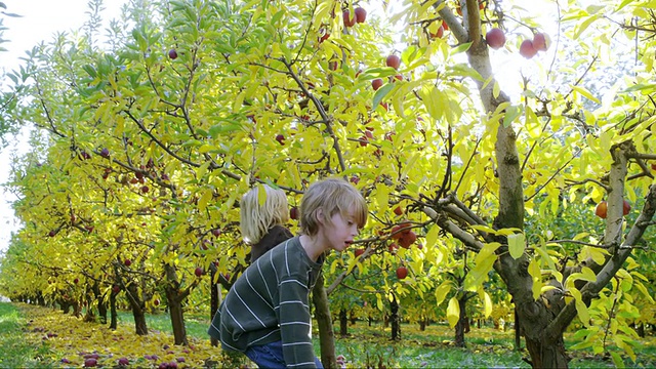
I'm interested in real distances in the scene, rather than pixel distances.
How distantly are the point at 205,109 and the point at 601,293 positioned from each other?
2.79m

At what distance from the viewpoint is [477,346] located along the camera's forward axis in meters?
14.7

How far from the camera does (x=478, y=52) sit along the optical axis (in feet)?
7.64

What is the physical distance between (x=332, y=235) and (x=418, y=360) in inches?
371

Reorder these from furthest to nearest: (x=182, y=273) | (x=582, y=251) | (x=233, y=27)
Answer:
(x=182, y=273), (x=233, y=27), (x=582, y=251)

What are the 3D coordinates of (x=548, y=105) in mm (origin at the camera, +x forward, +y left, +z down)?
(2600, -1092, -393)

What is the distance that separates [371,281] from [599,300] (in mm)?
11840

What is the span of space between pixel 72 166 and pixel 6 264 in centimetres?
2952

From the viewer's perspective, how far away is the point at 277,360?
206 centimetres

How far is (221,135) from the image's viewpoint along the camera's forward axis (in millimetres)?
2732

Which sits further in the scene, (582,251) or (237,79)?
(237,79)

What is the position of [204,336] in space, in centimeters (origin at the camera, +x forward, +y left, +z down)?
(1545, 363, 447)

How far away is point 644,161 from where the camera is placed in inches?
110

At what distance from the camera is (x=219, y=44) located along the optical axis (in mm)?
2846

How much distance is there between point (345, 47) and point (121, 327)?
13096 millimetres

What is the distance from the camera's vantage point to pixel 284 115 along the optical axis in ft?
8.73

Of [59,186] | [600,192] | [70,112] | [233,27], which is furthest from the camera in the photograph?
[59,186]

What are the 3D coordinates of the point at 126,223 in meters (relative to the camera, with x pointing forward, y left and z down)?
(7.18, 2.75, 0.54)

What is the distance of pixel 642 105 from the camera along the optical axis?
2348 mm

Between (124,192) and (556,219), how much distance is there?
8.84m

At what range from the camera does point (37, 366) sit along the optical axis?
6.22 meters

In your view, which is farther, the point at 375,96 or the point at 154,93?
the point at 154,93
